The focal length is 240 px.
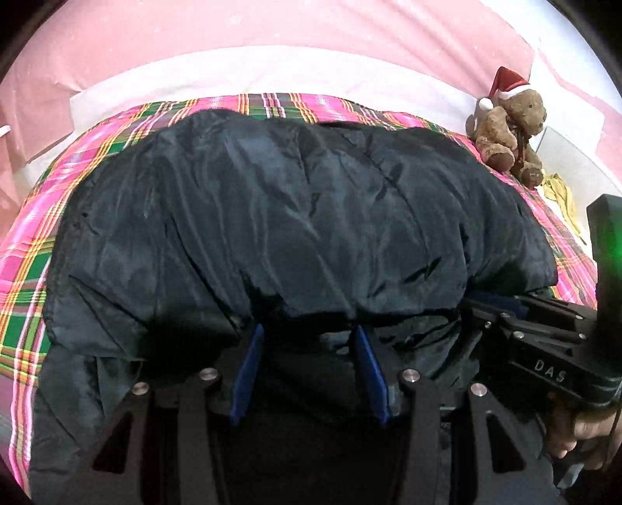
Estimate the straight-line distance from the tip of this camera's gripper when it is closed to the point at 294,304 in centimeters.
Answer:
3.3

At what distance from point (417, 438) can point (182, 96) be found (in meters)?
0.767

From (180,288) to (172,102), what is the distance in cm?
65.5

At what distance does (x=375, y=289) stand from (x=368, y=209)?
1.57 inches

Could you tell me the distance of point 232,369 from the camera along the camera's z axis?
0.244 ft

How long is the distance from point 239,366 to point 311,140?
0.119 metres

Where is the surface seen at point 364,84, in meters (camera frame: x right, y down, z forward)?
(0.171, -0.542, 0.545)

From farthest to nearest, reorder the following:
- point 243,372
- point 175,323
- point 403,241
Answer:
point 403,241
point 175,323
point 243,372

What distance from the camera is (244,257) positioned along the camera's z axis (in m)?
0.101

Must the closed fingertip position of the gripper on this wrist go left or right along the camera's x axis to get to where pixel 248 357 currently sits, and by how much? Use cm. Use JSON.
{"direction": "left", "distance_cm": 2.1}

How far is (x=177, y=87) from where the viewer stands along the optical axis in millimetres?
445

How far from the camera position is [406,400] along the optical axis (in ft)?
0.206

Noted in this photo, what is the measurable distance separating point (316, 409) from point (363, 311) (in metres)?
0.053

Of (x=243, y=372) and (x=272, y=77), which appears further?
(x=272, y=77)

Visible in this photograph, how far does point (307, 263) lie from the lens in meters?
0.103

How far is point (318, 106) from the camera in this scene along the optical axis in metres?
0.492

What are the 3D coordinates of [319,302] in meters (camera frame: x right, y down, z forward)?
(0.006, 0.016, 0.105)

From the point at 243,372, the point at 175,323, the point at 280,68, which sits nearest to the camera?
the point at 243,372

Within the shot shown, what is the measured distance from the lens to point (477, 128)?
0.606 metres

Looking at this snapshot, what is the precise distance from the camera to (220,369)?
7.4 cm

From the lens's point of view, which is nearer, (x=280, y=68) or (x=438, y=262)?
(x=438, y=262)

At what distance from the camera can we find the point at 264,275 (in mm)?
102

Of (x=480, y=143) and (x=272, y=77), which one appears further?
(x=480, y=143)

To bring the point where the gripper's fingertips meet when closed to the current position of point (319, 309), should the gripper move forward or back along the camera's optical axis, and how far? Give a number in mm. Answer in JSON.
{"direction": "back", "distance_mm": 25}

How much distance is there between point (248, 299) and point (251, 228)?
0.105 feet

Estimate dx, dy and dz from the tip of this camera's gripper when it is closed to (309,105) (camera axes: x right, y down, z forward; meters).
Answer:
(0.007, -0.429, 0.359)

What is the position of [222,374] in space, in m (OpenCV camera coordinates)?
(-0.028, 0.037, 0.072)
